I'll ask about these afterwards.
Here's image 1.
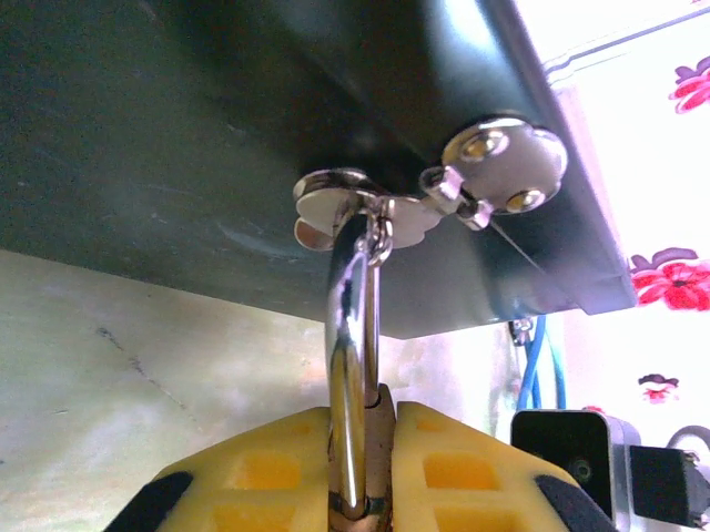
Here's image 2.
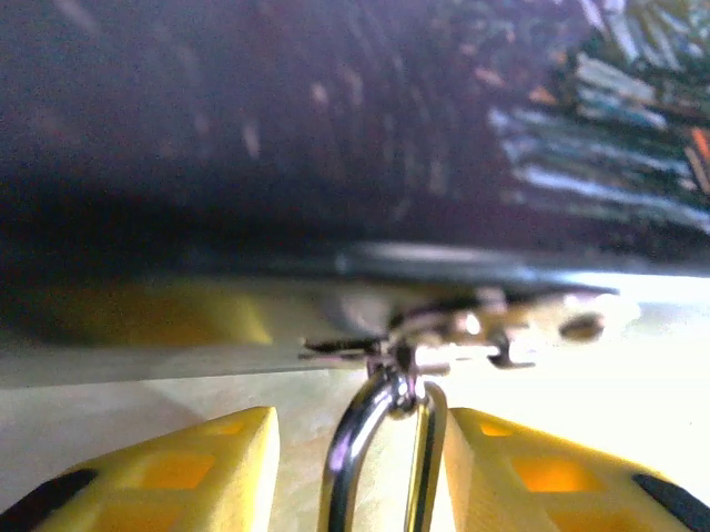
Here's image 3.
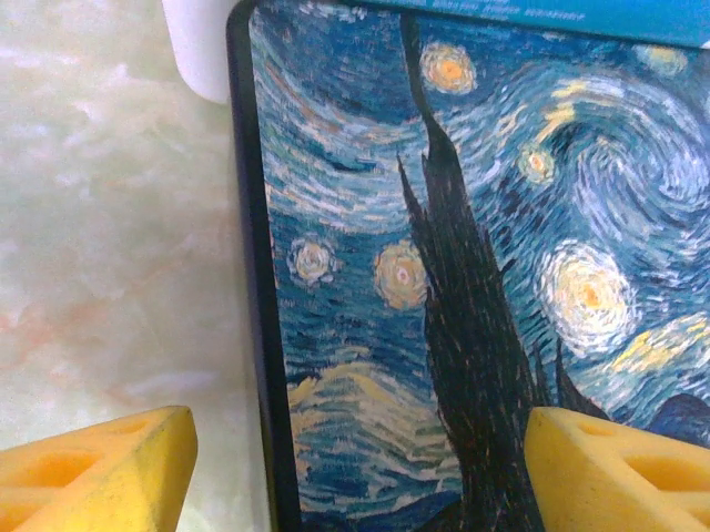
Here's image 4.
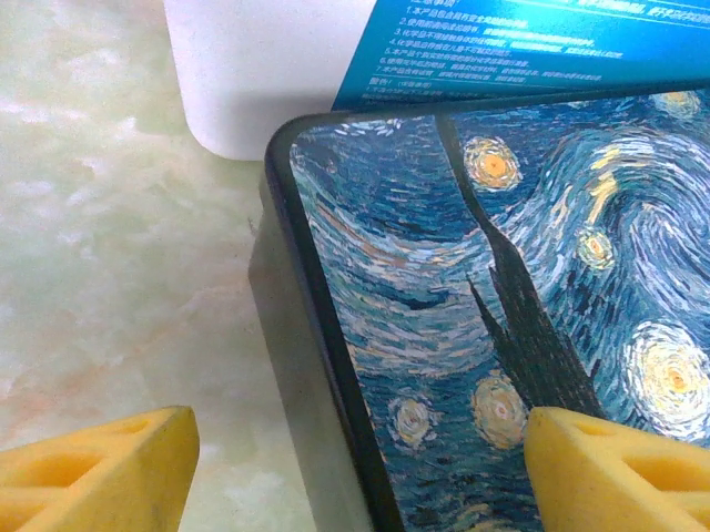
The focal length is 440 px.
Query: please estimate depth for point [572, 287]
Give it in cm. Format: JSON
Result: {"answer_cm": 11.4}
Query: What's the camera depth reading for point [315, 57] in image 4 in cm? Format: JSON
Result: {"answer_cm": 12.7}
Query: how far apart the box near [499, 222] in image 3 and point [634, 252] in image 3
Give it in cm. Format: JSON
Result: {"answer_cm": 4.5}
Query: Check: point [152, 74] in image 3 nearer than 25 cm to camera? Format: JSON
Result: {"answer": true}
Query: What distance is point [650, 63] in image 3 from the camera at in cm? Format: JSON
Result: {"answer_cm": 15.2}
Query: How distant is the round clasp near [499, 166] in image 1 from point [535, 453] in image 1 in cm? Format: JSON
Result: {"answer_cm": 15.4}
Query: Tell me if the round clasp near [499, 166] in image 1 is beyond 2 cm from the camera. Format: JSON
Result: {"answer": true}
